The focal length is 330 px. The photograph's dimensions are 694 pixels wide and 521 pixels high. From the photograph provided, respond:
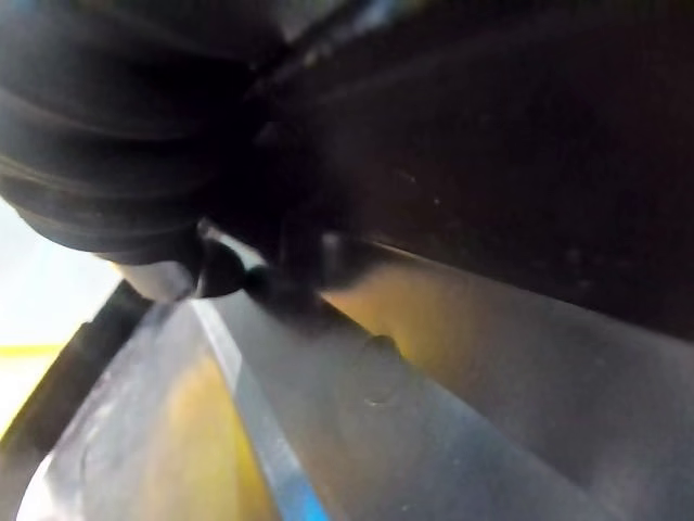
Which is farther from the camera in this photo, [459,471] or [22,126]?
[459,471]

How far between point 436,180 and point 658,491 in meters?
0.06

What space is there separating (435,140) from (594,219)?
0.03 metres

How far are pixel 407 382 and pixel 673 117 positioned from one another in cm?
6.2

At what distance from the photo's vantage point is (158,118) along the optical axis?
0.164ft

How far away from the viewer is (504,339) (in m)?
0.06

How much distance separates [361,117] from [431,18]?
0.89 inches

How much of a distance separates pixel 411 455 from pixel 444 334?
28mm

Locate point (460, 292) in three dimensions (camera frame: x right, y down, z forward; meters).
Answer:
(0.027, 0.004, 0.072)

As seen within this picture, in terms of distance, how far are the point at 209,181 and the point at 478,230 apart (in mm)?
56

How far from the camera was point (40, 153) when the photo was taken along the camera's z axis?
0.04m

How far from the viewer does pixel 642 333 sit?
0.162ft

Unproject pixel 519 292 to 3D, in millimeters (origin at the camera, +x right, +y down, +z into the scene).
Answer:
(35, 4, 63)

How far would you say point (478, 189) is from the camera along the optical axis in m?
0.06

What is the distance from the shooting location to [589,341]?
5.3 centimetres

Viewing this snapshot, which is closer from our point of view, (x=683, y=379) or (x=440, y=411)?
(x=683, y=379)

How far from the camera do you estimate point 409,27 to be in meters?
0.05

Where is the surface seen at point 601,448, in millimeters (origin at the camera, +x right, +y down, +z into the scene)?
(39, 26, 48)

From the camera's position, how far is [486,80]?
5.3 cm

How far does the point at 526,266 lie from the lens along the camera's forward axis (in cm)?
6.3

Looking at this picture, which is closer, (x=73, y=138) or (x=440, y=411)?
(x=73, y=138)
